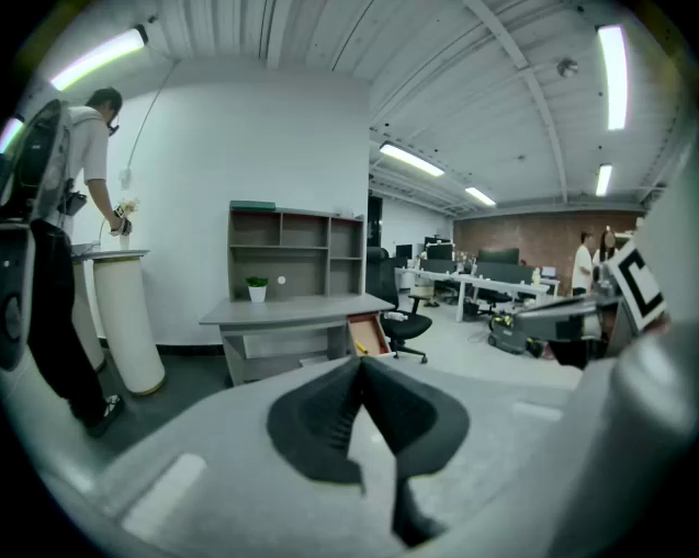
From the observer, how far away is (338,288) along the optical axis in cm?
127.7

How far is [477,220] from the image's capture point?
402.6cm

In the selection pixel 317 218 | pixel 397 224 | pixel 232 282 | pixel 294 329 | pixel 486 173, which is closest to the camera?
pixel 294 329

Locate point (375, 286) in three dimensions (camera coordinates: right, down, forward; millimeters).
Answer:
(268, 79, 1663)

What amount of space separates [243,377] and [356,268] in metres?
1.071

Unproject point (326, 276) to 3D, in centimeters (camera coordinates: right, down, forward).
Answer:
(-15.9, -1.5, 113.5)

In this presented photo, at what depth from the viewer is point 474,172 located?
238.1 centimetres

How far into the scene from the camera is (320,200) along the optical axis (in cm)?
111.8

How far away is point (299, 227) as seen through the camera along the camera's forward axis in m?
1.096

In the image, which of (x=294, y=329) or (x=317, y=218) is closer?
(x=294, y=329)

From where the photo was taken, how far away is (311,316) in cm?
77.4

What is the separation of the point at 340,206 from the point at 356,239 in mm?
277

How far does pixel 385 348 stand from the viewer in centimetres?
85.4

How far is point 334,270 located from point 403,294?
11.624 ft

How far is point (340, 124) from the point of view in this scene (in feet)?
3.477

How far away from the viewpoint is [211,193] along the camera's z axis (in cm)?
82.7

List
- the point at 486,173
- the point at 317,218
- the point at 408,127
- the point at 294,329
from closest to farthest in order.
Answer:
1. the point at 294,329
2. the point at 317,218
3. the point at 408,127
4. the point at 486,173

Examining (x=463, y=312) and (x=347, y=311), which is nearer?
(x=347, y=311)

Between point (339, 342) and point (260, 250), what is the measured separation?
0.785 m

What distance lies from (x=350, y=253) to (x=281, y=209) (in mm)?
592

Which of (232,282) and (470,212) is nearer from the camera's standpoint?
(232,282)

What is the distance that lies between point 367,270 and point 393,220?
3046 mm

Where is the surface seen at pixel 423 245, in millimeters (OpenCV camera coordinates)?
(2123, -985, 4468)
